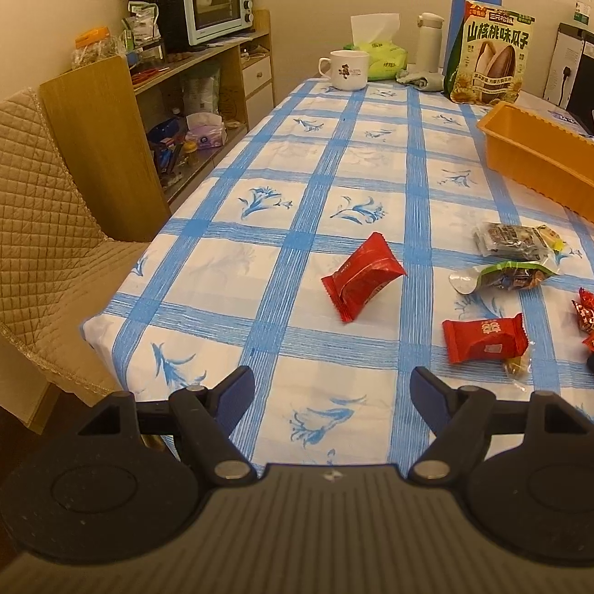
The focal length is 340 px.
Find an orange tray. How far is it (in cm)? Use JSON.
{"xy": [573, 178], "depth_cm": 34.8}
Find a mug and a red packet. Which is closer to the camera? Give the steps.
Mug: at (347, 71), depth ≈ 60.4 cm
Red packet: at (373, 267), depth ≈ 25.6 cm
Comparison: 25.6 < 60.4
Closer: red packet
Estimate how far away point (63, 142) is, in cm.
72.7
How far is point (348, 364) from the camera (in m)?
0.248
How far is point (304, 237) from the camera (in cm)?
33.6
